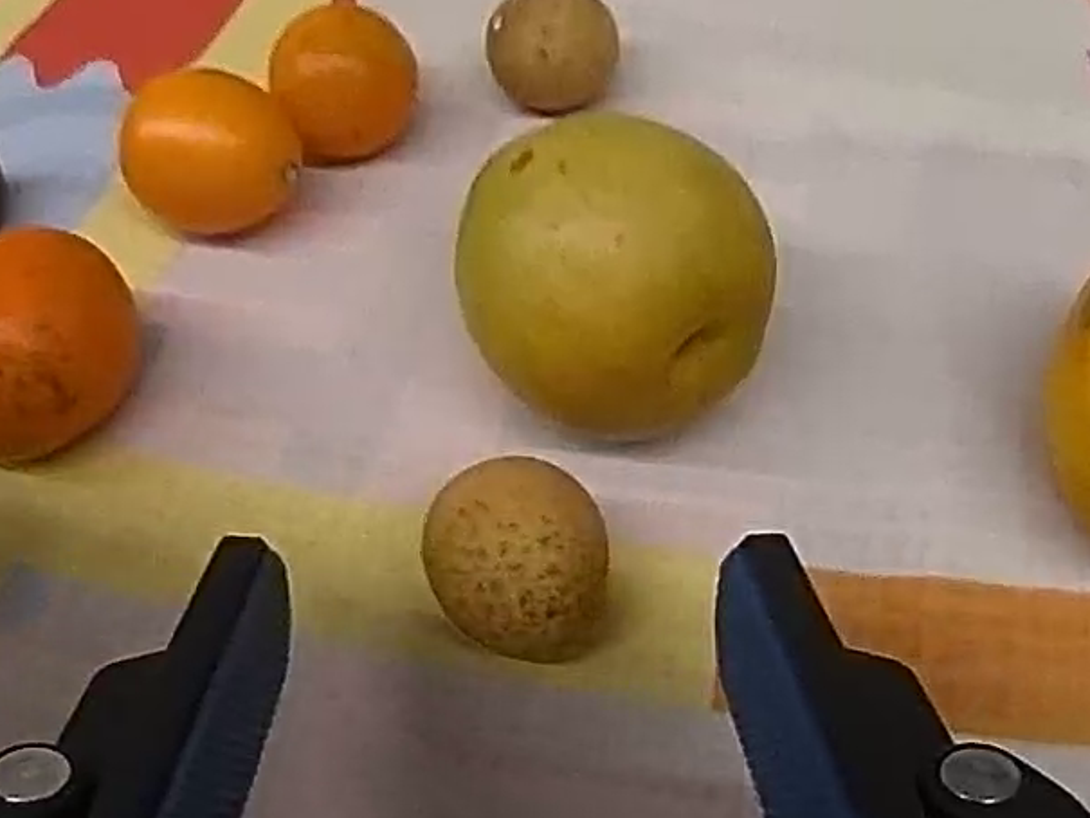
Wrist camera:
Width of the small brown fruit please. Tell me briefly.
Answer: Best guess: 2.6 cm.
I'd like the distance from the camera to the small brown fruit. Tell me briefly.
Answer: Its depth is about 14.4 cm.
